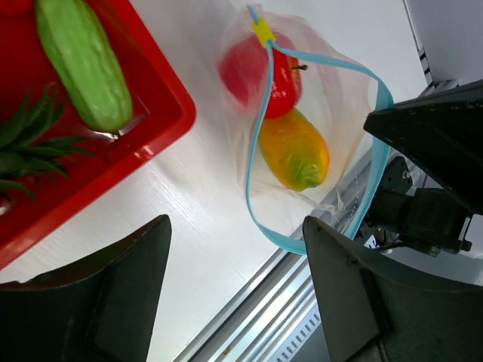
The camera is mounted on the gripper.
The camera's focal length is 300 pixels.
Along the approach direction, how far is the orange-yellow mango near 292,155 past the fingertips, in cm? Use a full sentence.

The along-axis distance from the fingertips to the orange-yellow mango near 292,155 works out to 11.5 centimetres.

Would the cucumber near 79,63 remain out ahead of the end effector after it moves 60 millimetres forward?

Yes.

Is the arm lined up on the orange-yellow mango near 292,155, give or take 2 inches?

No.

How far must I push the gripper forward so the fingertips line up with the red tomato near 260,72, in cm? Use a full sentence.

The red tomato near 260,72 lies ahead of the gripper tips, along the gripper axis, by 14.7 centimetres.

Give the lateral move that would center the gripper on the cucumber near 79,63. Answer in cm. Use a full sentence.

Centering the tool tip on the cucumber near 79,63 calls for a sideways translation of 12.6 centimetres to the left.

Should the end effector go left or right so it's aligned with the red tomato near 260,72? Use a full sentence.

Relative to the gripper, the red tomato near 260,72 is on the right.

